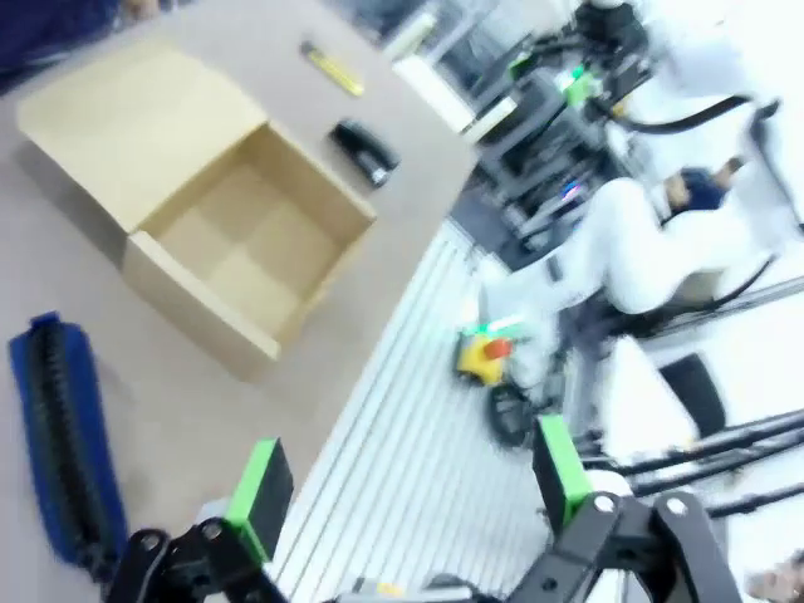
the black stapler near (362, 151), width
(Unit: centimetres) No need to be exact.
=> 5 centimetres, roughly.
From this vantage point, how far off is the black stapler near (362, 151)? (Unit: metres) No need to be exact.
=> About 0.68 metres from the camera.
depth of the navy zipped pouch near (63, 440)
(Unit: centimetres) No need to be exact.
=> Depth: 26 centimetres.
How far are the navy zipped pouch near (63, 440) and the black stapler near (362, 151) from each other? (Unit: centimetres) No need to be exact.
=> 57 centimetres
